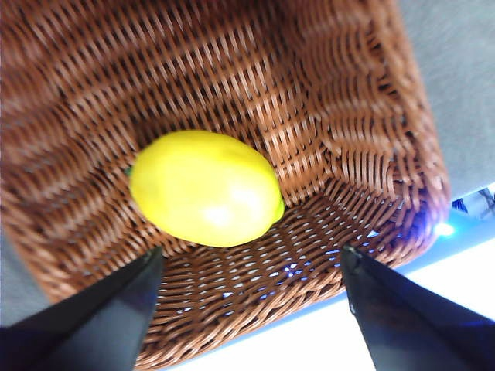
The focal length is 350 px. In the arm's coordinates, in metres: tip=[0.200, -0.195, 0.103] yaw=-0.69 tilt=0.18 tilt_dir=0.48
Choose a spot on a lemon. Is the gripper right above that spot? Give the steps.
Lemon: at (205, 188)
Spot straight below the gripper: (247, 225)
Gap right in the image: about -0.020 m
Gap up in the image: about 0.020 m
Image right, in the arm's axes = (cos(yaw), sin(yaw)) = (cos(-0.69), sin(-0.69)) = (0.771, -0.637)
Image up, in the arm's axes = (-sin(yaw), cos(yaw)) = (0.637, 0.771)
Move = gap right * image right + gap up * image up = -0.020 * (0.771, -0.637) + 0.020 * (0.637, 0.771) = (-0.003, 0.028) m
New position = tip + move = (0.200, -0.195) + (-0.003, 0.028) = (0.197, -0.167) m
Distance to move = sqrt((-0.003)^2 + 0.028^2) = 0.028 m
Lined up (within 0.02 m)? 0.028 >= 0.02, so no
